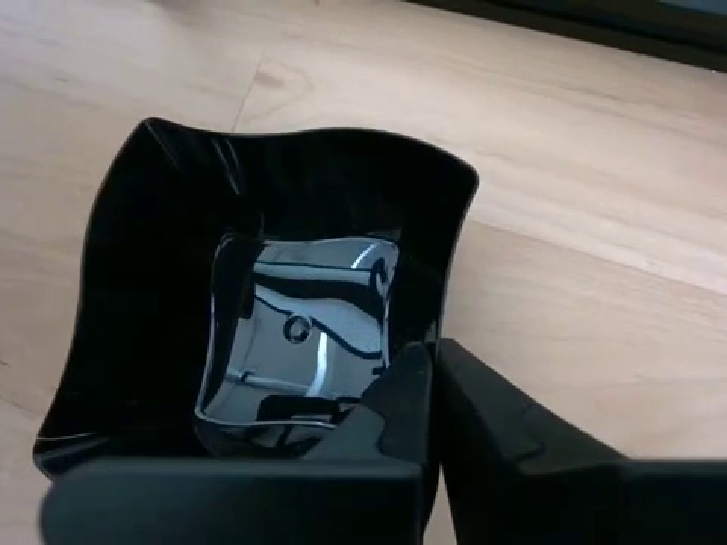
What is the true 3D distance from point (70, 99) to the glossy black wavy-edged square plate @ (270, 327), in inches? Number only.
4.3
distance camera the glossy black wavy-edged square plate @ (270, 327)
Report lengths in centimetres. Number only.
14.2
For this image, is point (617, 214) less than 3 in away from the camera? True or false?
false
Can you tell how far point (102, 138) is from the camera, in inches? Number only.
6.6
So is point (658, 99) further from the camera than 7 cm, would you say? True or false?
true
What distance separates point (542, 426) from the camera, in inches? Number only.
2.6
